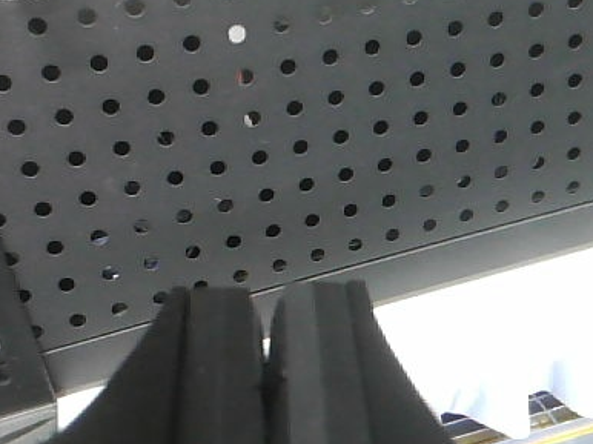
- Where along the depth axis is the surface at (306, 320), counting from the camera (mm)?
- Around 99 millimeters.
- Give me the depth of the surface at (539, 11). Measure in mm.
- The camera is 279 millimeters from the surface at (539, 11).
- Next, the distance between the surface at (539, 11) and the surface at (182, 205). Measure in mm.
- Around 150 millimeters, point to point.
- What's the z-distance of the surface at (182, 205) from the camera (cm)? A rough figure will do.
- 28 centimeters from the camera.
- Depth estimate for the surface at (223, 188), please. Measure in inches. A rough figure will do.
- Roughly 11 inches.
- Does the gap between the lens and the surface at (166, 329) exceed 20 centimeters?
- No
